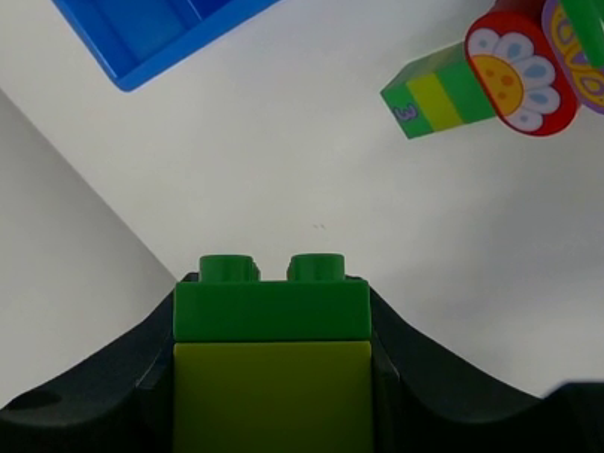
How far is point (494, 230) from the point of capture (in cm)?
37.4

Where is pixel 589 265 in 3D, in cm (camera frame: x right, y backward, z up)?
(16.7, -34.4, -2.3)

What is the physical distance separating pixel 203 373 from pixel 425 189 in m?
0.312

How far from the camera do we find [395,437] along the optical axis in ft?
0.248

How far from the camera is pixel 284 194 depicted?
0.498 m

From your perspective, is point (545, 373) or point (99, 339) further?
point (99, 339)

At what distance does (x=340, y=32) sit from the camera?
339 mm

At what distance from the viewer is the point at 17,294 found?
2.614ft

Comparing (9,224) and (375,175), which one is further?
(9,224)

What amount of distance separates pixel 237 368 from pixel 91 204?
83.6 centimetres

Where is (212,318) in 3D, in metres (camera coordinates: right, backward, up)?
(-0.015, -0.097, -0.015)

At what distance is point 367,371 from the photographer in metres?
0.095

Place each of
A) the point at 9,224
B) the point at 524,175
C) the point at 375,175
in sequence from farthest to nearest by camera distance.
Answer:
1. the point at 9,224
2. the point at 375,175
3. the point at 524,175

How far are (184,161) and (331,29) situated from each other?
27.0cm

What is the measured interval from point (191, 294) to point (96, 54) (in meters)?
0.308

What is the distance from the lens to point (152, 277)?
0.896 meters

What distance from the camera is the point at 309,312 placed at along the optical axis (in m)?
0.098

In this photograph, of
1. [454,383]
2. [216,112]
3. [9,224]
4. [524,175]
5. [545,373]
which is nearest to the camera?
[454,383]

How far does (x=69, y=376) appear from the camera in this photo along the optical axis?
0.083 metres

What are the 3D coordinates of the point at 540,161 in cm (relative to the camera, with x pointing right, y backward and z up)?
(12.8, -31.7, 3.5)

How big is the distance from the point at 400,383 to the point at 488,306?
372 mm

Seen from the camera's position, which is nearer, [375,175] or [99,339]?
[375,175]

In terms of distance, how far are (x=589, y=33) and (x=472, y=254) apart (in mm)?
209
